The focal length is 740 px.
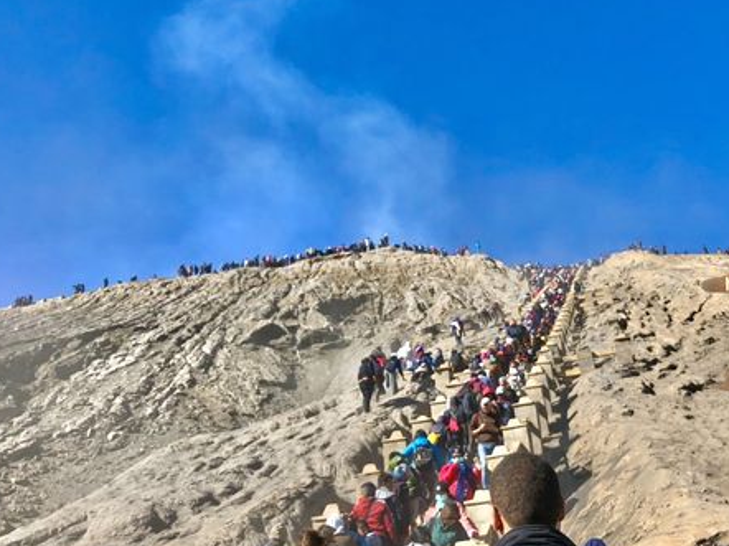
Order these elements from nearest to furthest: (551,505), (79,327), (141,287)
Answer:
(551,505), (79,327), (141,287)

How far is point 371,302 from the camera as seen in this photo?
40.7m

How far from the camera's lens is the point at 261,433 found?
1940 cm

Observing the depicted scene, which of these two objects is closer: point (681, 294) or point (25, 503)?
point (25, 503)

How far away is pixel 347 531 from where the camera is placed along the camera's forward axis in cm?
816

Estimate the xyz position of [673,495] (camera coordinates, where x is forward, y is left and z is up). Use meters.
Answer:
(8.67, -3.75, -2.70)

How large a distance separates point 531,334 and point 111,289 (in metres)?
29.7

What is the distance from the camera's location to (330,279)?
42.8 m

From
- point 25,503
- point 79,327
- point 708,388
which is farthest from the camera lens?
point 79,327

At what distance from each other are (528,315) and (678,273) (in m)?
9.39

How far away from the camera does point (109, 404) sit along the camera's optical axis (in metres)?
27.9

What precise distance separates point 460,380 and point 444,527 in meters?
11.0

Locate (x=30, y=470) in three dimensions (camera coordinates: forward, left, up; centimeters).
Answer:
(2251, 1000, -596)

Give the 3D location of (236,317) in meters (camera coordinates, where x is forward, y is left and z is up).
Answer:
(37.98, 6.49, -2.30)

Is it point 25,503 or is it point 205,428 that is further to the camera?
point 205,428

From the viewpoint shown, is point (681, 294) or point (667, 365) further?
point (681, 294)

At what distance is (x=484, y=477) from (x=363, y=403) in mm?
8624

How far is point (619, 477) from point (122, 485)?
11.6m

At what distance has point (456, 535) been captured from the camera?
8372 mm

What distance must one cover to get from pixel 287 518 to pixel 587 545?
10721 millimetres

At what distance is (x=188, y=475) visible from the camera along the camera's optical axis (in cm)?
1672

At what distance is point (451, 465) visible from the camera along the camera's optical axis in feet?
33.6

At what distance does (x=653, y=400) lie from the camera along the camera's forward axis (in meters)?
14.1
